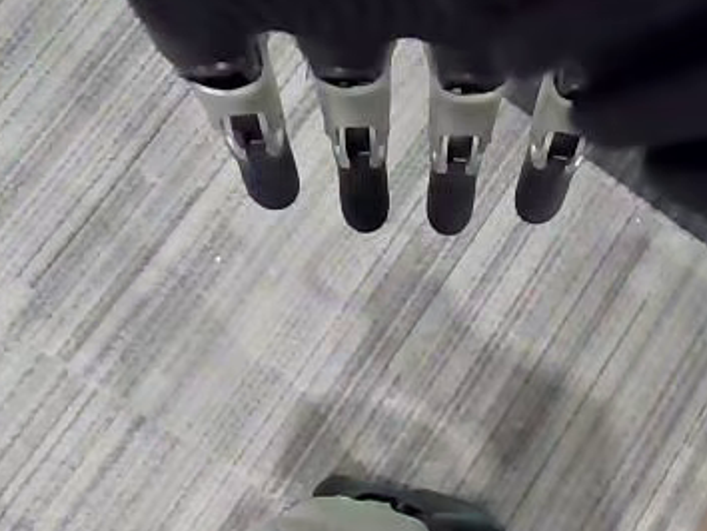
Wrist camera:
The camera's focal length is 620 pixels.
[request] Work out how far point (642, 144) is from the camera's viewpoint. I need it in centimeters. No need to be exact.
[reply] Around 7 centimeters.
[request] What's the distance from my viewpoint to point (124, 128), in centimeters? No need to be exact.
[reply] Maybe 63 centimeters.
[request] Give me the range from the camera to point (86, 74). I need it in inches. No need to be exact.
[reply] It's 25 inches away.
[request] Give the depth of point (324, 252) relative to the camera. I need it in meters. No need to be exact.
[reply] Approximately 0.62 meters.
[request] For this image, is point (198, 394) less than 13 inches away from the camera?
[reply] no
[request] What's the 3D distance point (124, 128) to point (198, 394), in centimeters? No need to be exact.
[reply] Roughly 26 centimeters.
